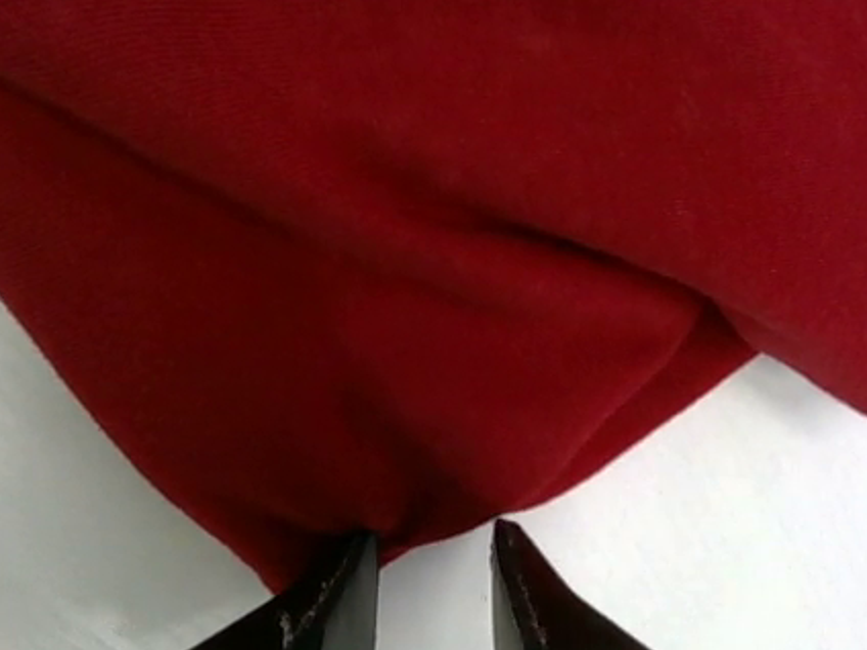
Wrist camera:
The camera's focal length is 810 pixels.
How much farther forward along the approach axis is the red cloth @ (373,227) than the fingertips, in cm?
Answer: 1.3 cm.
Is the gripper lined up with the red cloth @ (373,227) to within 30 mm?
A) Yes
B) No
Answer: B
